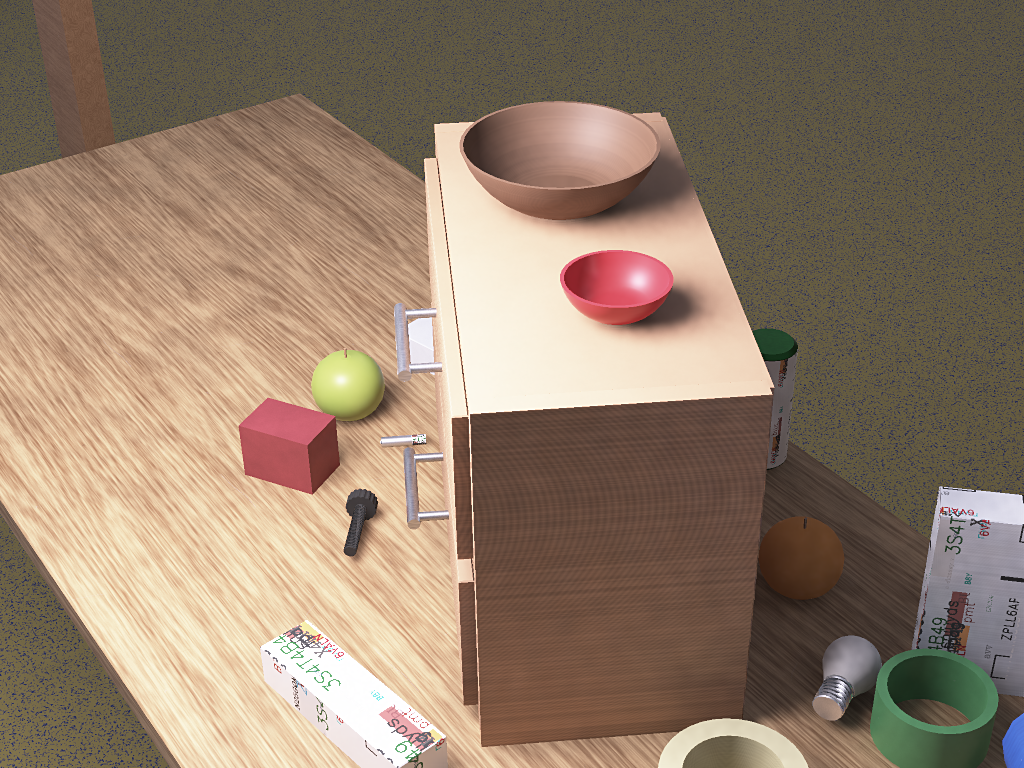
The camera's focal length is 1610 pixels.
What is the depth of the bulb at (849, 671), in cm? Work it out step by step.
Actual size: about 6.9 cm
Edges: (838, 718), (858, 637)
Apparent size = sqrt((858 - 838)^2 + (718 - 637)^2) = 83 px
Distance = focal length * actual size / apparent size = 1610 * 6.9 / 83 = 133.8 cm
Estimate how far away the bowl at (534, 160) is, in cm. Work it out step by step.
Actual size: about 15.5 cm
Edges: (464, 160), (654, 160)
Apparent size = 654 - 464 = 190 px
Distance = focal length * actual size / apparent size = 1610 * 15.5 / 190 = 131.3 cm
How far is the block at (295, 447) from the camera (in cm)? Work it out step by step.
Actual size: about 9.9 cm
Edges: (239, 432), (338, 459)
Apparent size = sqrt((338 - 239)^2 + (459 - 432)^2) = 103 px
Distance = focal length * actual size / apparent size = 1610 * 9.9 / 103 = 154.7 cm
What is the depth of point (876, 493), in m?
3.009
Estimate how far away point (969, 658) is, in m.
1.286
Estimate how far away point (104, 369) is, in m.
1.712
